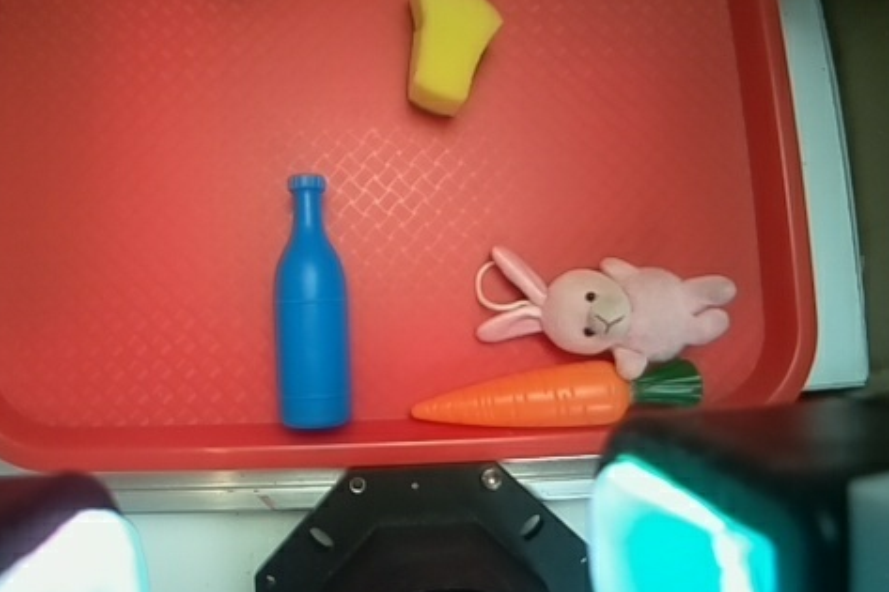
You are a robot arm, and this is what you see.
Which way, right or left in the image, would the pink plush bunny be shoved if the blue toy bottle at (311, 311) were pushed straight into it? right
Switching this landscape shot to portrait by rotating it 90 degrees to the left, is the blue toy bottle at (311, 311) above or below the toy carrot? below
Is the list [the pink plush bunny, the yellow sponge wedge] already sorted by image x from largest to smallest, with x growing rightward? yes
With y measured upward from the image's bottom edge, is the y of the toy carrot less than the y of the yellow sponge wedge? yes
